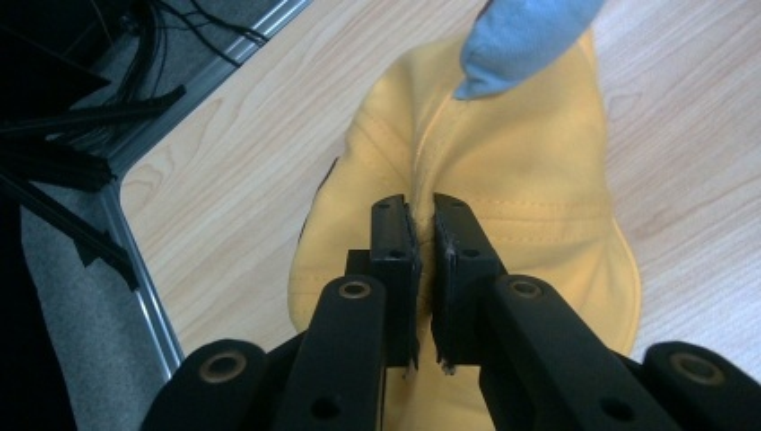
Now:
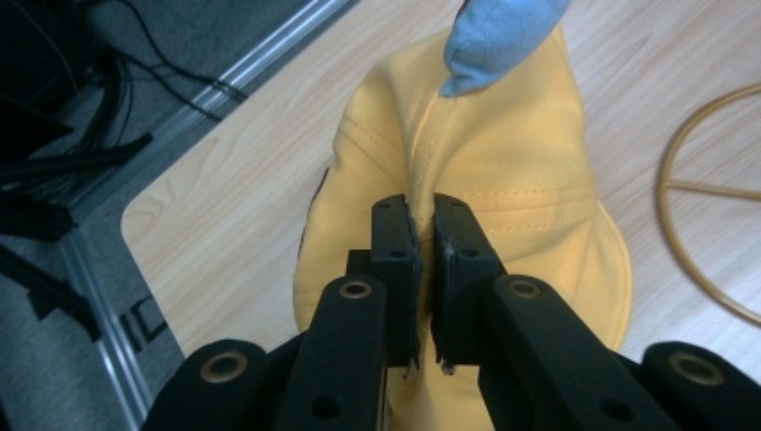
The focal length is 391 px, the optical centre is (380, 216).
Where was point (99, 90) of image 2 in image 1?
[135, 39]
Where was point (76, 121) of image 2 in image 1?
[113, 71]
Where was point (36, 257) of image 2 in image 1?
[80, 206]
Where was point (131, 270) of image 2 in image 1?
hidden
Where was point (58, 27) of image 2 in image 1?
out of view
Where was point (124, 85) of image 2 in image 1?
[159, 34]
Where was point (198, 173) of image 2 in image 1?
[200, 139]
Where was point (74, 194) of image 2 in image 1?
[113, 146]
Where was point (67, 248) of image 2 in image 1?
[107, 199]
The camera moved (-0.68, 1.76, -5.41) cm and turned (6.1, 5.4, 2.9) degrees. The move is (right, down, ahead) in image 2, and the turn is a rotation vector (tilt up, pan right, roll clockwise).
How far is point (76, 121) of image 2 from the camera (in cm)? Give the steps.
Match in image 1: (113, 71)
Lens distortion: small
With the camera's turn undone = (113, 71) rotated by (-6.1, -5.4, -2.9) degrees = (59, 123)
Shift in x = 59 - 76 = -17 px
Pixels from centre = 59 - 380 = -321 px
Depth = (focal length × move right - pixels from centre × move ahead) / shift = (391 × (-0.68) - (-321) × (-5.41)) / (-17) = (-265.88 - 1736.61) / (-17) = -2002.49 / (-17) = 117.8 cm
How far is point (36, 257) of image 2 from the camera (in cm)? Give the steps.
Match in image 1: (80, 206)
Lens distortion: small
With the camera's turn undone = (80, 206) rotated by (-6.1, -5.4, -2.9) degrees = (16, 266)
Shift in x = 16 - 36 = -20 px
Pixels from centre = 16 - 380 = -364 px
Depth = (focal length × move right - pixels from centre × move ahead) / shift = (391 × (-0.68) - (-364) × (-5.41)) / (-20) = (-265.88 - 1969.24) / (-20) = -2235.12 / (-20) = 111.8 cm
